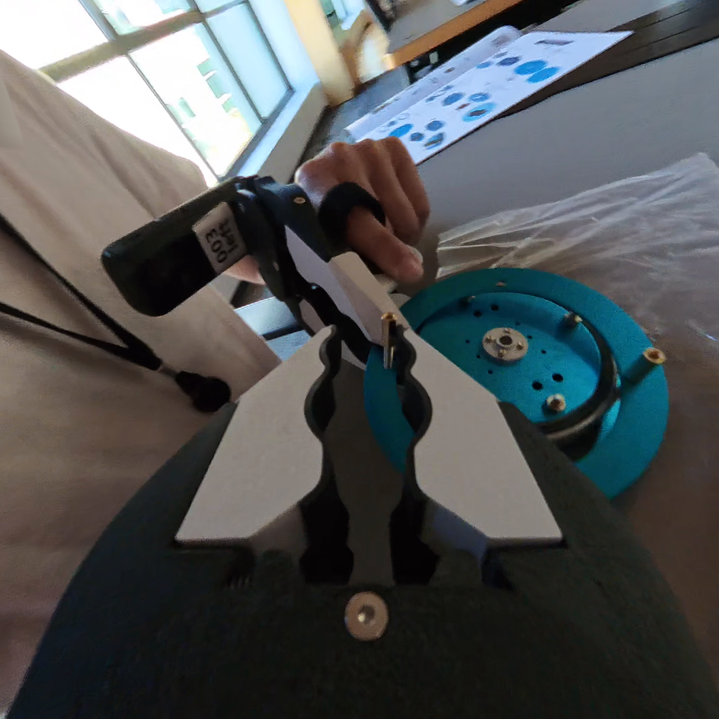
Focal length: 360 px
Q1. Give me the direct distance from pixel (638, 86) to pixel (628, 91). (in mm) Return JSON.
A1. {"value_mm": 9}

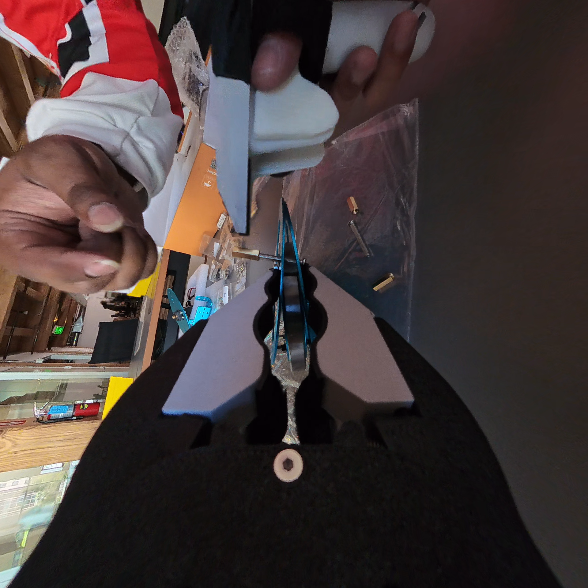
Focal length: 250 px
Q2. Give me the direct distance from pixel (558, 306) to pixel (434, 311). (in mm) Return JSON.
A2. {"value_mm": 50}

